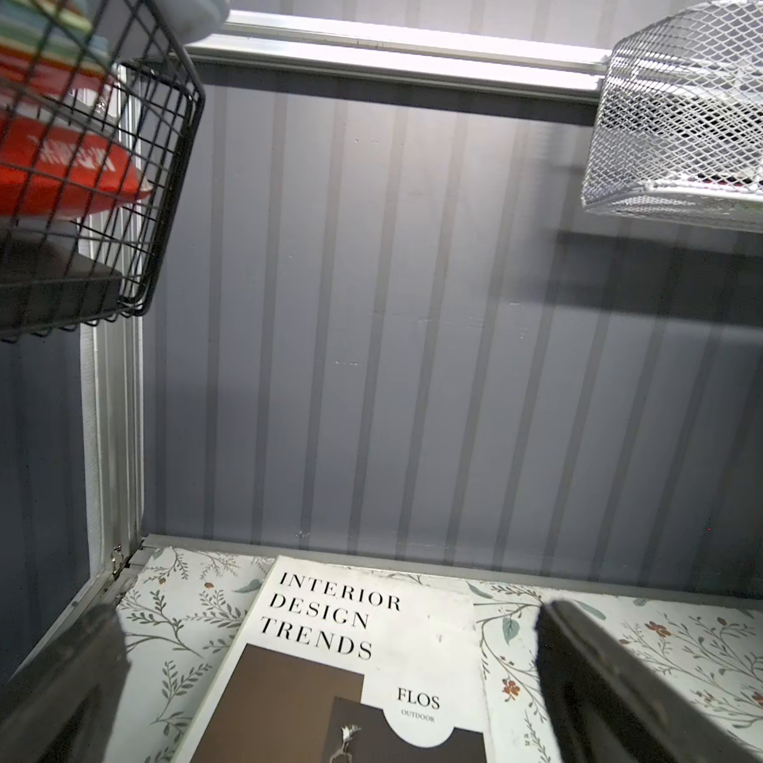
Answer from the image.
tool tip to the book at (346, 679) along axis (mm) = 102
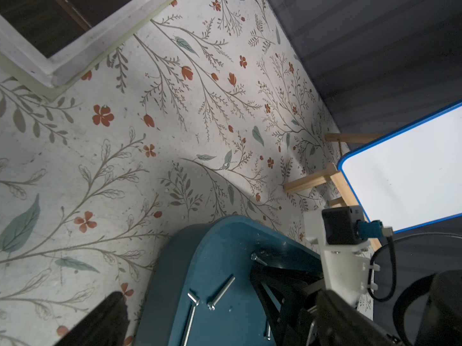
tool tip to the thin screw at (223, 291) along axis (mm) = 95
